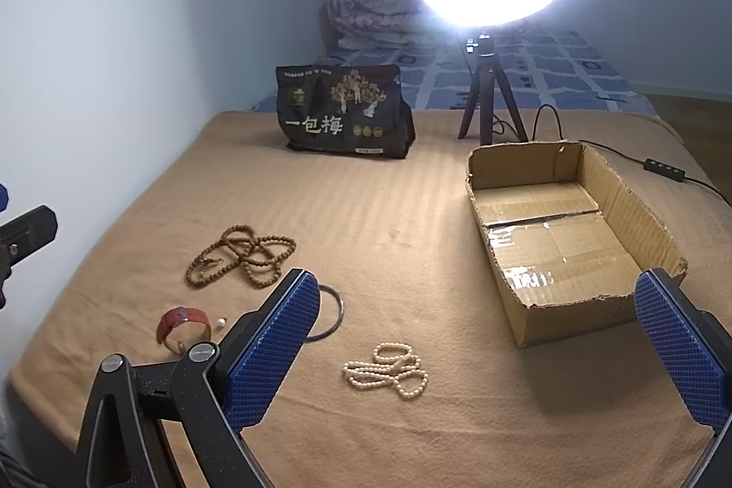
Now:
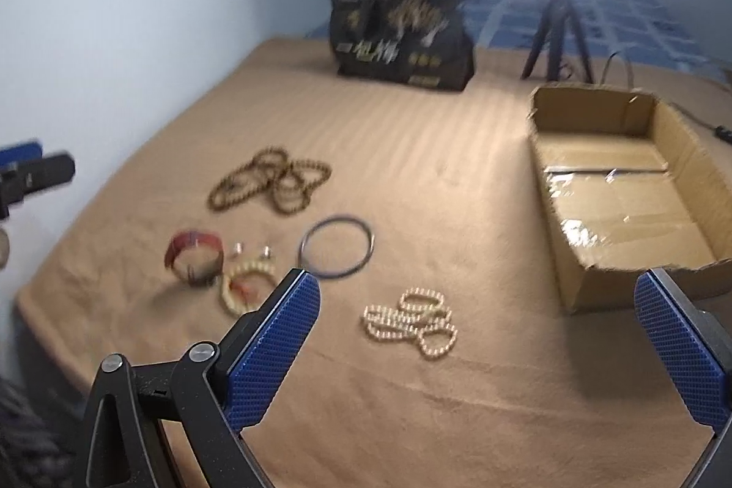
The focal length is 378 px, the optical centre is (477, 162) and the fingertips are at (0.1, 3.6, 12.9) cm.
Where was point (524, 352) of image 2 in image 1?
[487, 385]
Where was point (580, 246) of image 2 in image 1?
[523, 288]
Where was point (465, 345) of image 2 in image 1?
[435, 385]
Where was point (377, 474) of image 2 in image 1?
out of view
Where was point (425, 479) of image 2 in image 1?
out of view
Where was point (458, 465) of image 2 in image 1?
[447, 485]
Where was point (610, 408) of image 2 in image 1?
[569, 422]
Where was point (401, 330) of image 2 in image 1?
[379, 379]
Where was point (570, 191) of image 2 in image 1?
[511, 241]
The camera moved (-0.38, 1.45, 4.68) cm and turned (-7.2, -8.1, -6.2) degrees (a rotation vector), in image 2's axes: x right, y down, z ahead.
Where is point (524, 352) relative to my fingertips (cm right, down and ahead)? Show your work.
Same point in image 1: (487, 385)
Lens distortion: too large to triangulate
Depth ~ 24.2 cm
Right of the camera ~ 3.3 cm
Down from the camera ~ 13.5 cm
Offset = (right, down, depth) - fingertips = (3.3, 13.5, 24.2) - (0.1, 3.6, 12.9) = (3.2, 9.9, 11.3) cm
Between the fingers? no
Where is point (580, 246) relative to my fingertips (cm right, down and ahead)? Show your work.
Same point in image 1: (523, 288)
Lens distortion: too large to triangulate
Depth ~ 31.1 cm
Right of the camera ~ 8.9 cm
Down from the camera ~ 7.2 cm
Offset = (right, down, depth) - fingertips = (8.9, 7.2, 31.1) - (0.1, 3.6, 12.9) = (8.8, 3.6, 18.2) cm
Between the fingers? no
